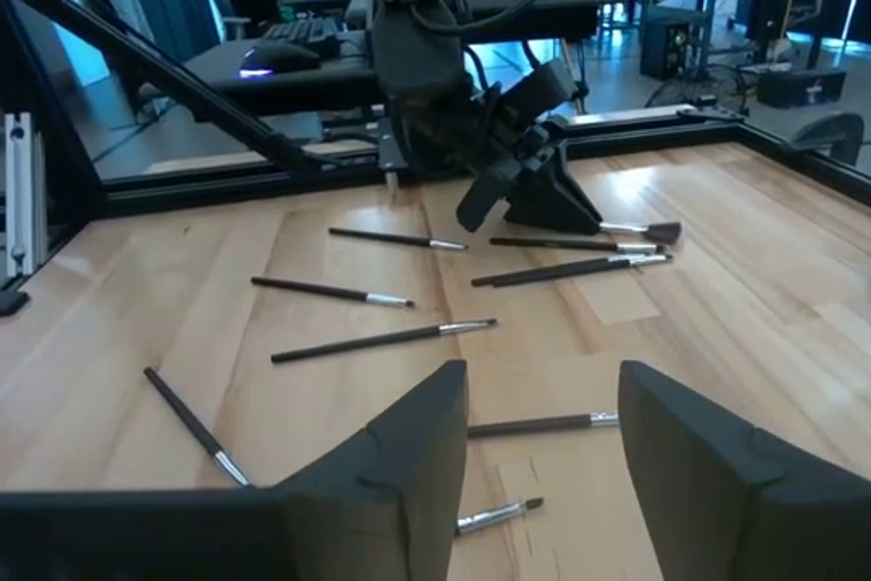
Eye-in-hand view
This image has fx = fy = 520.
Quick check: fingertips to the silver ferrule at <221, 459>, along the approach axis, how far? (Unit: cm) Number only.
11.3
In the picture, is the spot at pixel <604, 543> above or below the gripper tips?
below
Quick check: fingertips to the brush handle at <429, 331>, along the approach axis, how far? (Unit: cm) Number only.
20.9
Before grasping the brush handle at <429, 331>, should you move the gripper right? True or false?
false
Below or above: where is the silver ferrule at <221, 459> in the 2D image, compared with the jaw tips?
below
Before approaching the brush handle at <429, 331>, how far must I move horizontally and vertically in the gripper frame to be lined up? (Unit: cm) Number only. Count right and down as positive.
-5.5, 8.5
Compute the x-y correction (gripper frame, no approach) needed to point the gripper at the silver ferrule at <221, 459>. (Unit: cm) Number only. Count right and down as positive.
-14.6, 10.9
